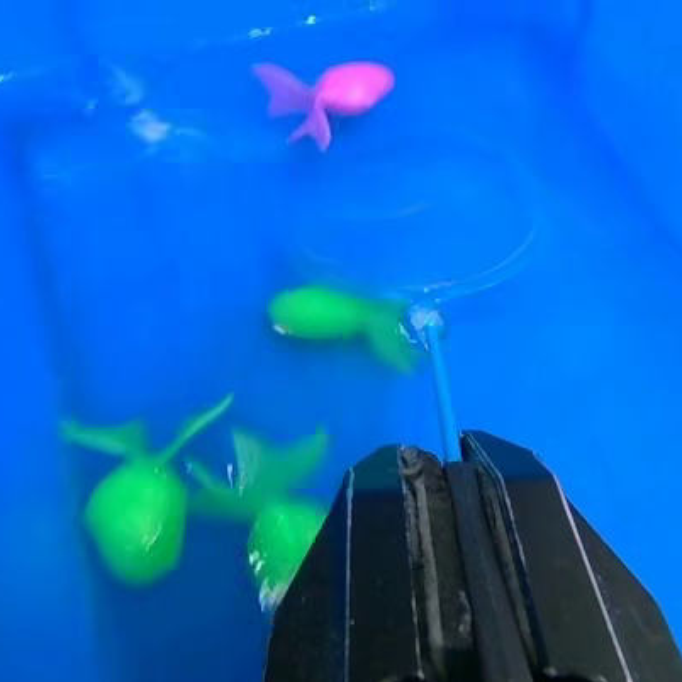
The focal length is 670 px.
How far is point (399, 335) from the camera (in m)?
0.17
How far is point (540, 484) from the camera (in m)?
0.07
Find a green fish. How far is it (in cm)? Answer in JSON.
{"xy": [313, 313], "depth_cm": 16.7}
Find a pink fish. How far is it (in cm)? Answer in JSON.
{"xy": [350, 89], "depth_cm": 19.5}
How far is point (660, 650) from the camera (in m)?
0.06
